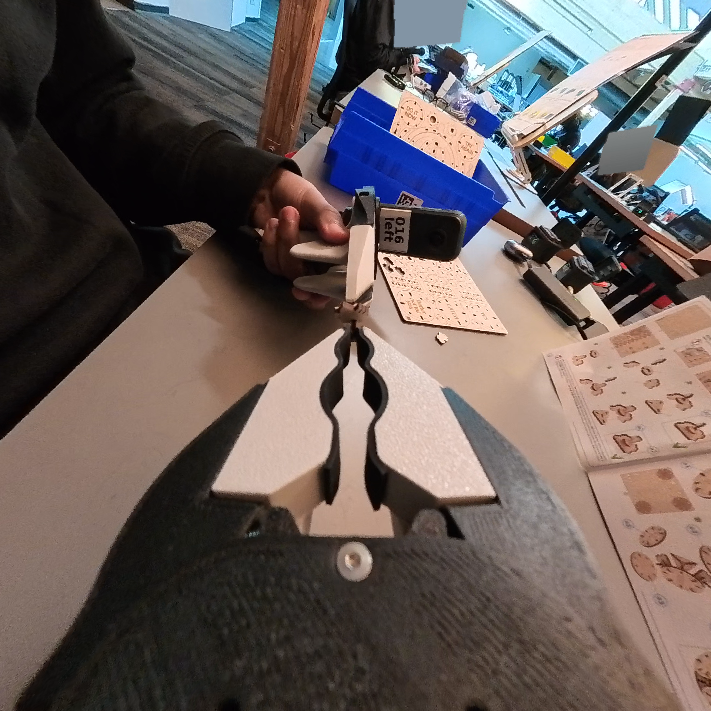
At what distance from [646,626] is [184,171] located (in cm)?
52.1

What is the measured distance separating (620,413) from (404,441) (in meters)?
0.374

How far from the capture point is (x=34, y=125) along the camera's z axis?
20.4 cm

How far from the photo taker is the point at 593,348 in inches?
15.49

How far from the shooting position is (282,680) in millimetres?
38

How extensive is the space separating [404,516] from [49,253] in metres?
0.256

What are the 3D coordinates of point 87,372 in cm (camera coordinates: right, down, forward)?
(-16.1, 1.0, 17.9)

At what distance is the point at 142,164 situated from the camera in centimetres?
25.8

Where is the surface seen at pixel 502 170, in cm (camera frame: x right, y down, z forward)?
(56.0, -70.2, 113.5)

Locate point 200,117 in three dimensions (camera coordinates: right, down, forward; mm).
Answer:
(-1052, -1613, 2020)

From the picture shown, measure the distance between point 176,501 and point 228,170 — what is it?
27.7 centimetres

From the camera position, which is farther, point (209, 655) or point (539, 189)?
point (539, 189)

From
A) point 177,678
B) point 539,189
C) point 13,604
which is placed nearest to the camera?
point 177,678

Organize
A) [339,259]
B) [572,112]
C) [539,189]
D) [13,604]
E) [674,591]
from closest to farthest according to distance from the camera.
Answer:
[13,604] → [339,259] → [674,591] → [572,112] → [539,189]

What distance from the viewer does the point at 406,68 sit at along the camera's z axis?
68.59 inches

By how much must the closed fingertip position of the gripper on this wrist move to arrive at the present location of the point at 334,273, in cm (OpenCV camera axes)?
(-1.6, -5.1, 8.5)

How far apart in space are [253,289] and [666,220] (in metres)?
6.152

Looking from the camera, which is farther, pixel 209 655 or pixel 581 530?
pixel 581 530

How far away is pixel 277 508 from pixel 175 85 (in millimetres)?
3159

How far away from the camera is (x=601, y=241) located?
9.619 feet

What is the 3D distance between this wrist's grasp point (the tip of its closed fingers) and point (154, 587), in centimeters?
12.1

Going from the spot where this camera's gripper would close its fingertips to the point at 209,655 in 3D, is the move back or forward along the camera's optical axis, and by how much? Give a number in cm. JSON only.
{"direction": "back", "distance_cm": 11.2}

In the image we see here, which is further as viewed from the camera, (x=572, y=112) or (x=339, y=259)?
(x=572, y=112)

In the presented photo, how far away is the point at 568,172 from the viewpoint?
137.9 cm

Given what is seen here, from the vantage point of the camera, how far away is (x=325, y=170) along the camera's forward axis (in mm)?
512

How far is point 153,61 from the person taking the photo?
2.243 metres

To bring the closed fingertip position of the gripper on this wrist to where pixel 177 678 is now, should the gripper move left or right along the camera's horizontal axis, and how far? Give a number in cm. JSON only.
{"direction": "left", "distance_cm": 2.3}
